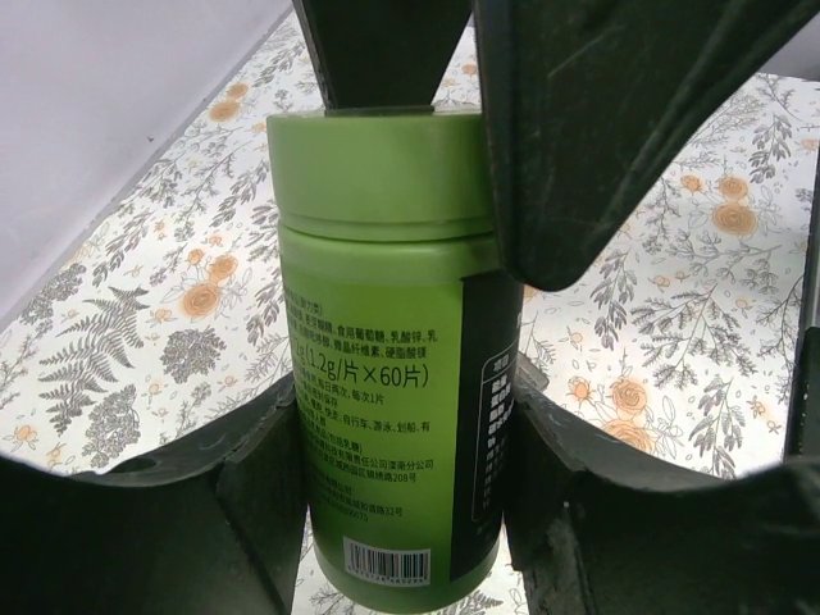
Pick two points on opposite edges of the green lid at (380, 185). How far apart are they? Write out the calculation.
Physical span ≈ 1.8 cm
Edge pixels: (379, 116), (381, 240)
Apparent span = √((381 − 379)² + (240 − 116)²) = 124 px
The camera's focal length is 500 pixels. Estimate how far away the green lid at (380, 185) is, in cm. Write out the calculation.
Depth = focal length × physical span / apparent span = 500 × 1.8 / 124 = 7.3 cm
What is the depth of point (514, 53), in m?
0.054
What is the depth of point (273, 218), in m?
0.547
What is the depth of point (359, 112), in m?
0.093
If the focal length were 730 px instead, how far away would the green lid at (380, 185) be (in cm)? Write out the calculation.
Depth = focal length × physical span / apparent span = 730 × 1.8 / 124 = 10.6 cm
